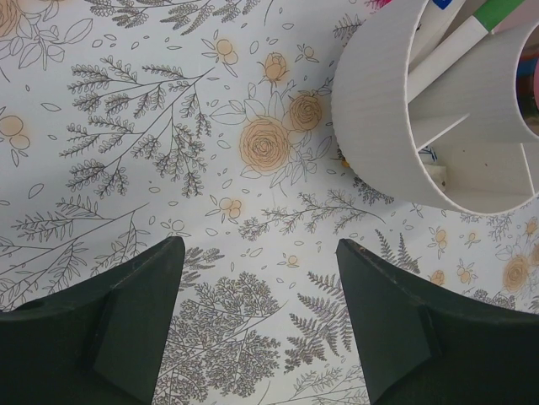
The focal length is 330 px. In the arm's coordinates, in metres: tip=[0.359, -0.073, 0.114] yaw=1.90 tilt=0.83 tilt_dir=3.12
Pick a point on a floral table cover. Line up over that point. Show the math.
Floral table cover: at (160, 118)
Spot straight below the gripper: (215, 216)
Offset right in the image ≈ -0.036 m
Offset up in the image ≈ 0.066 m
Image right, in the arm's axes = (cos(yaw), sin(yaw)) = (cos(1.90), sin(1.90)) = (-0.323, 0.946)
Image up, in the arm's axes = (-sin(yaw), cos(yaw)) = (-0.946, -0.323)
Move = offset right × image right + offset up × image up = -0.036 × (-0.323, 0.946) + 0.066 × (-0.946, -0.323) = (-0.051, -0.055) m
New position = tip + move = (0.359, -0.073) + (-0.051, -0.055) = (0.308, -0.128) m
Length of the move = √((-0.051)² + (-0.055)²) = 0.075 m
Lined up already (within 0.02 m)? 0.075 ≥ 0.02, so no
